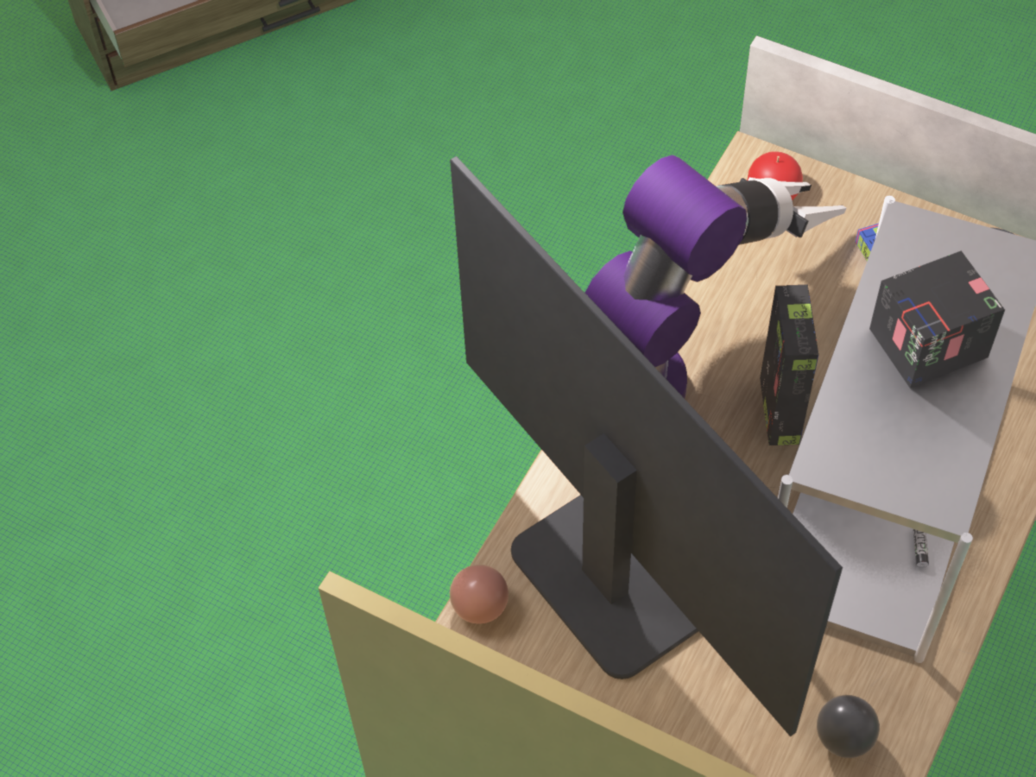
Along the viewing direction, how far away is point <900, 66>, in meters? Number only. 3.64
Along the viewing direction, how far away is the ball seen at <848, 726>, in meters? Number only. 1.84
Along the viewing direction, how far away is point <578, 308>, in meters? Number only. 1.68
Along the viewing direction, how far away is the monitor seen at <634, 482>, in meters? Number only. 1.78
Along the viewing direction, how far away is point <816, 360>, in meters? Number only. 1.96
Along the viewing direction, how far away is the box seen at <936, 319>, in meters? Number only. 1.76
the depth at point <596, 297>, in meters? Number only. 2.00
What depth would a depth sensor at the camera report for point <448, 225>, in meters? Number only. 3.42
